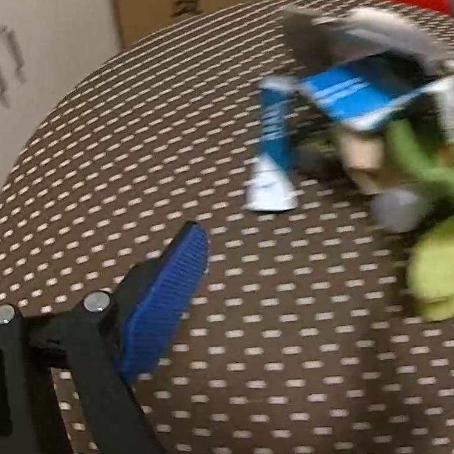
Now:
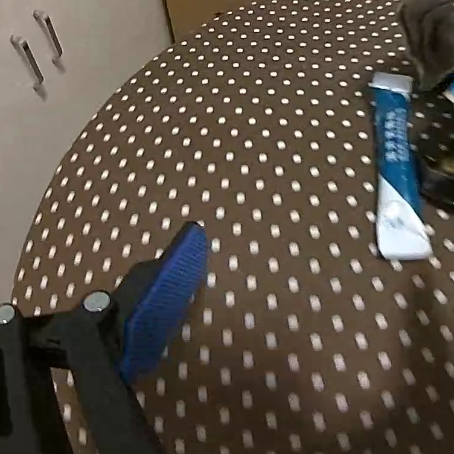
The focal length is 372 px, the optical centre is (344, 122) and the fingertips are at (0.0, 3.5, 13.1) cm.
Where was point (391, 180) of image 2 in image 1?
[268, 154]
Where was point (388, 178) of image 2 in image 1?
[265, 153]
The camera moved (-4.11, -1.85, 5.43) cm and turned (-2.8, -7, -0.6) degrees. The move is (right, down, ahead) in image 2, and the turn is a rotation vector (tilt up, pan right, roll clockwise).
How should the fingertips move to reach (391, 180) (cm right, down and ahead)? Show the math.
In image 1: (268, 154)
Lens distortion: small
Without the rotation = (268, 154) rotated by (2.8, 7, 0.6) degrees = (314, 135)
Parallax in x = 314 - 391 = -77 px
Pixels from centre = 314 - 344 = -30 px
Depth = (focal length · move right - pixels from centre · move ahead) / parallax = (372 · (-4.11) - (-30) · 5.43) / (-77) = (-1528.92 - (-162.9)) / (-77) = -1366.02 / (-77) = 17.7 cm
Right of the camera = (x - centre x) · depth / focal length = (391 - 344) · 17.7 / 372 = 2.2 cm
Down from the camera = (y - centre y) · depth / focal length = (180 - 122) · 17.7 / 372 = 2.8 cm
Offset = (right, down, depth) - fingertips = (2.2, 2.8, 17.7) - (0.0, 3.5, 13.1) = (2.2, -0.7, 4.6) cm
If I closed now, would that point be between the fingertips? no
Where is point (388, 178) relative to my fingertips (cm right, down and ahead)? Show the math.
In image 1: (265, 153)
Lens distortion: small
Without the rotation = (265, 153) rotated by (2.8, 7, 0.6) degrees = (311, 134)
Parallax in x = 311 - 388 = -77 px
Pixels from centre = 311 - 344 = -33 px
Depth = (focal length · move right - pixels from centre · move ahead) / parallax = (372 · (-4.11) - (-33) · 5.43) / (-77) = (-1528.92 - (-179.19)) / (-77) = -1349.73 / (-77) = 17.5 cm
Right of the camera = (x - centre x) · depth / focal length = (388 - 344) · 17.5 / 372 = 2.1 cm
Down from the camera = (y - centre y) · depth / focal length = (178 - 122) · 17.5 / 372 = 2.6 cm
Offset = (right, down, depth) - fingertips = (2.1, 2.6, 17.5) - (0.0, 3.5, 13.1) = (2.1, -0.9, 4.4) cm
If I closed now, would that point be between the fingertips? no
